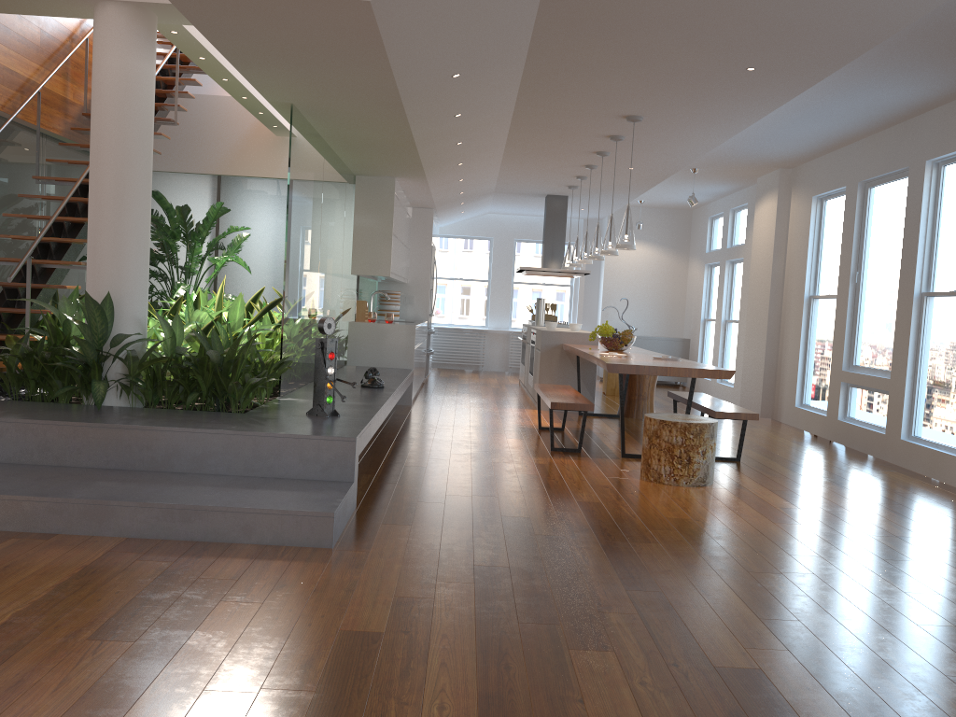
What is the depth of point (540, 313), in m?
10.42
